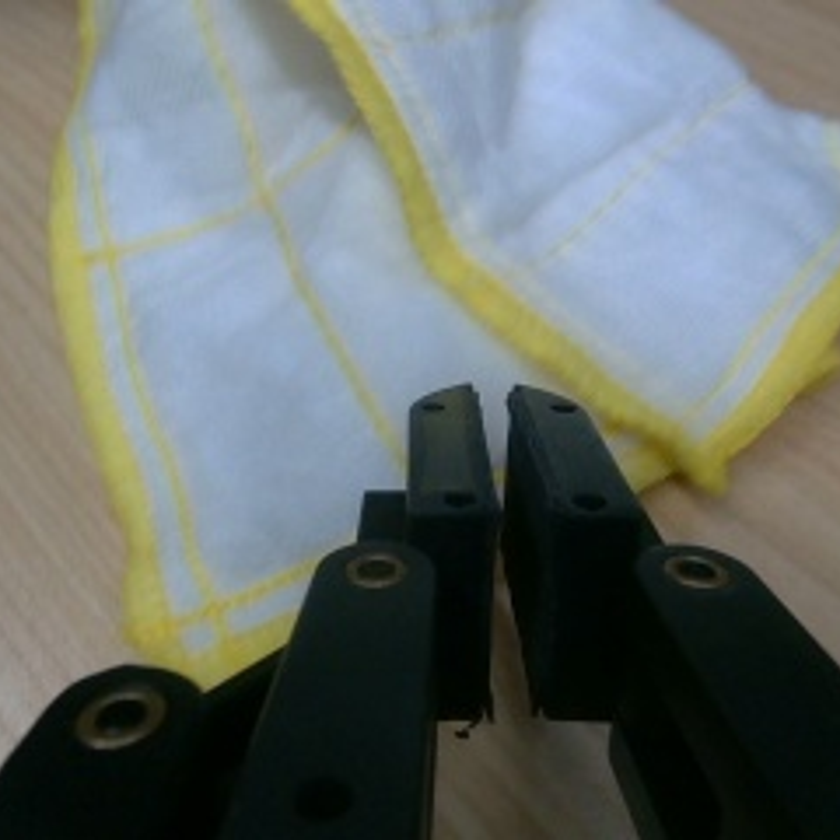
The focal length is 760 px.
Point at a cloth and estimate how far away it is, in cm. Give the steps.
Position in the image: (253, 299)
Opposite edges: (68, 341), (834, 341)
Apparent span = 834 - 68 = 766 px
Real span ≈ 13.2 cm
Depth = focal length × real span / apparent span = 760 × 13.2 / 766 = 13.1 cm
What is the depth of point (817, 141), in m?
0.165
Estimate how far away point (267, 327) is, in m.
0.135
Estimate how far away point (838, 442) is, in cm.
13.5
